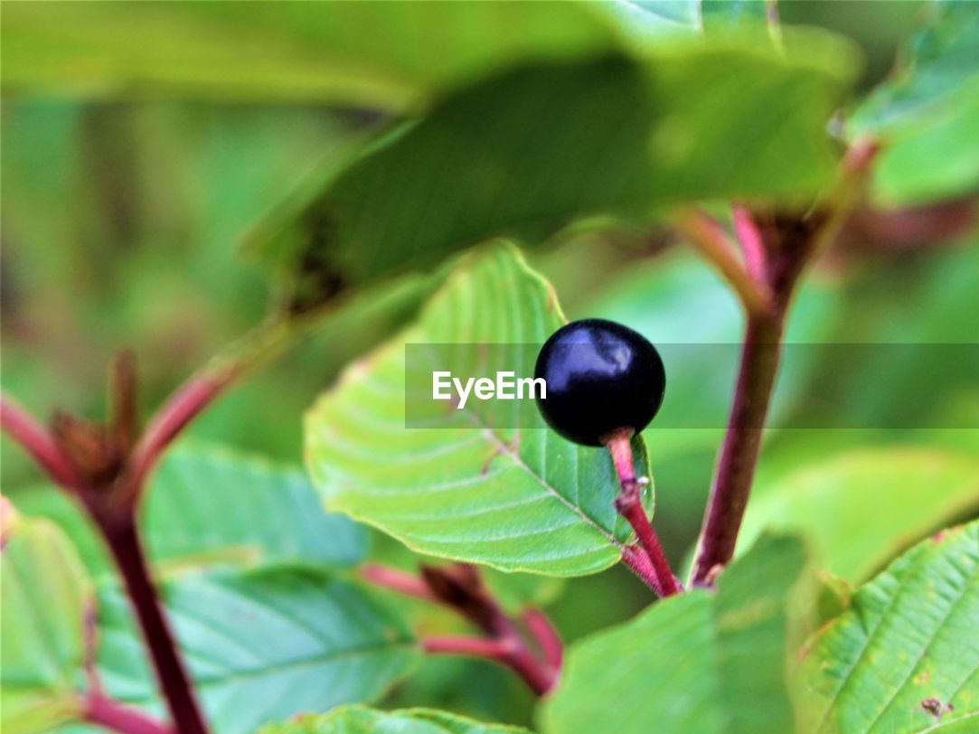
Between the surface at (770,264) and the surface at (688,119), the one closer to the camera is the surface at (688,119).
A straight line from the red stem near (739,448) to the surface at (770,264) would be 1.3 cm long.
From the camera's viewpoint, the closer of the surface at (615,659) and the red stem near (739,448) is the surface at (615,659).
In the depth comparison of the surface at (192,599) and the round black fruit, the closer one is the round black fruit.
